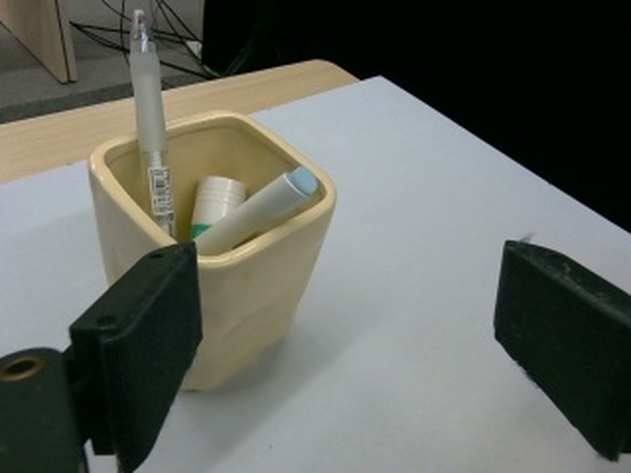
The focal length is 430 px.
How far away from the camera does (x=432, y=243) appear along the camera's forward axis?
357 millimetres

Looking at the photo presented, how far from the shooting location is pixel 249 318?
189 millimetres

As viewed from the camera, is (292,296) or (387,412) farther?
(387,412)

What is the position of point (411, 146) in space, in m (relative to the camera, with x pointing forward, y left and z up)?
(0.456, -0.102, 0.096)

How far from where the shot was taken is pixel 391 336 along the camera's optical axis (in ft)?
0.927

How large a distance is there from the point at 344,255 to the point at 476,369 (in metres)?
0.120

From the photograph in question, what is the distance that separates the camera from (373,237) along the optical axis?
1.131ft

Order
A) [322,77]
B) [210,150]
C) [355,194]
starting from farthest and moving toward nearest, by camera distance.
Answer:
[322,77]
[355,194]
[210,150]

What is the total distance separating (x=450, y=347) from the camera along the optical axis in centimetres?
28.7

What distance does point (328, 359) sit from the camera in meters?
0.260

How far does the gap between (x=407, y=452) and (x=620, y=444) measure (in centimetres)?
18.3

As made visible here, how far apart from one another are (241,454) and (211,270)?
0.116 meters

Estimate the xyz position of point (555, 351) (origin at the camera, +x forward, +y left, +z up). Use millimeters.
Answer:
(82, -46, -22)

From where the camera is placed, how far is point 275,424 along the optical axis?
22.6 centimetres

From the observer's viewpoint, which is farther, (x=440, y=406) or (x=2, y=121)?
(x=2, y=121)

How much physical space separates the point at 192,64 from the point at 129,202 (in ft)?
6.052

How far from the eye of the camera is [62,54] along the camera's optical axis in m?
1.449

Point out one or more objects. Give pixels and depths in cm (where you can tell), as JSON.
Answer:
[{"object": "short white tube", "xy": [217, 198], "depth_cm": 21.7}, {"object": "cup", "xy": [237, 286], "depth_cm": 16.1}, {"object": "upright clear pen", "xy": [146, 109]}]
